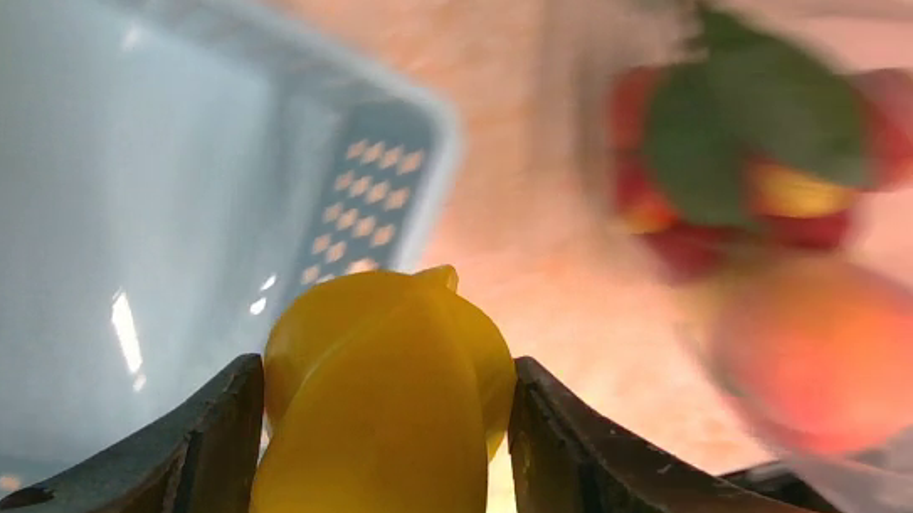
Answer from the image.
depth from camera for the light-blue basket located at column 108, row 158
26.5 cm
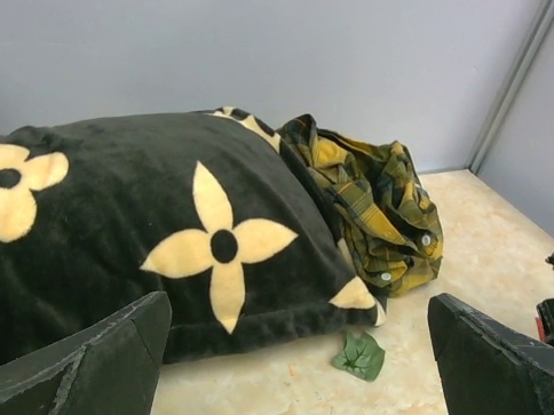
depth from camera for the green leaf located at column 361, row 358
55.5 cm
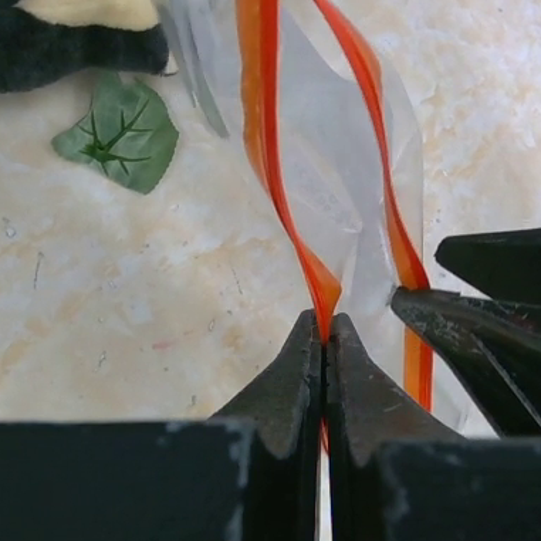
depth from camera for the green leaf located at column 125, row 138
31.0 cm
